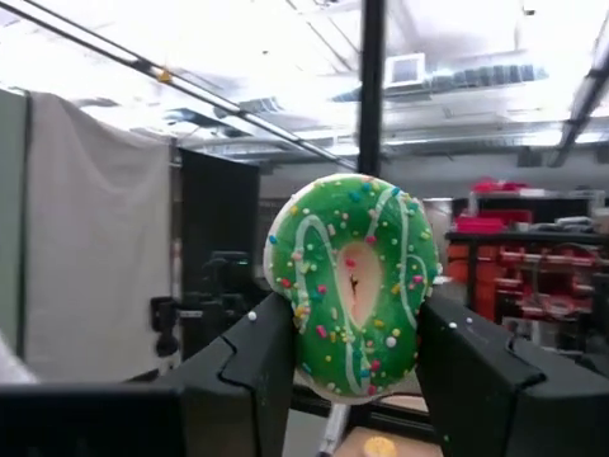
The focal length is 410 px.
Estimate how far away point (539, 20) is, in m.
3.091
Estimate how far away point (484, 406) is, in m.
0.069
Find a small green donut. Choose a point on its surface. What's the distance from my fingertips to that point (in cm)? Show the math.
Where the fingertips would meet: at (354, 303), depth ~ 10.9 cm
Small green donut: at (352, 265), depth ~ 9.1 cm
Forward = object depth - fingertip depth = 9.1 - 10.9 = -1.8 cm
Right of the fingertips ~ -0.2 cm
Down from the fingertips ~ -1.1 cm
Total distance = sqrt(forward**2 + right**2 + down**2) = sqrt((-1.8)**2 + (-0.2)**2 + (-1.1)**2) = 2.1 cm
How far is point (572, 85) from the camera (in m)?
3.694
